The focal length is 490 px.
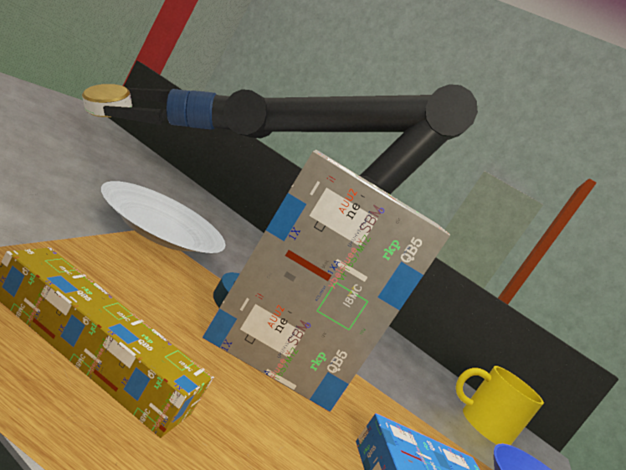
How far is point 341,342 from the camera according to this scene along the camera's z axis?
49.8 cm

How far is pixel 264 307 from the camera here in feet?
1.623

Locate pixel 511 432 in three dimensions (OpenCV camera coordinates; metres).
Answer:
(0.279, 0.277, 0.689)

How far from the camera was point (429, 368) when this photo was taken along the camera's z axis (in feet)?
2.731

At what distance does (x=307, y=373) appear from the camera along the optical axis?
1.662ft

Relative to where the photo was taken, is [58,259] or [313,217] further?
[313,217]

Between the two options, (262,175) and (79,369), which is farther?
(262,175)

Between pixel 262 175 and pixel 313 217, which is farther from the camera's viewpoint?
pixel 262 175

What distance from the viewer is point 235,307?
49.6cm

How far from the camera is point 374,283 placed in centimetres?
48.5

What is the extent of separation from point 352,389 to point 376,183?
0.360m

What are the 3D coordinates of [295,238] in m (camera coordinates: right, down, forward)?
(-0.018, 0.003, 0.480)

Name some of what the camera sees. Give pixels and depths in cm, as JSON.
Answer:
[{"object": "mug", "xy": [499, 405], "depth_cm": 68.8}, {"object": "plate", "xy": [161, 219], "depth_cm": 74.5}, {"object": "box", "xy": [325, 281], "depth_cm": 48.7}, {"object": "can", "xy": [105, 98], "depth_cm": 89.8}]

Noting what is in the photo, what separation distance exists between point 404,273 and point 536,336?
56.6 cm

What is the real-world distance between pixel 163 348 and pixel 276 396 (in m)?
0.151

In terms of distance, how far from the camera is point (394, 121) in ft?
2.722

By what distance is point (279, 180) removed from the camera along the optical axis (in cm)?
112.0

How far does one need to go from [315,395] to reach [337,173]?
9.15 inches
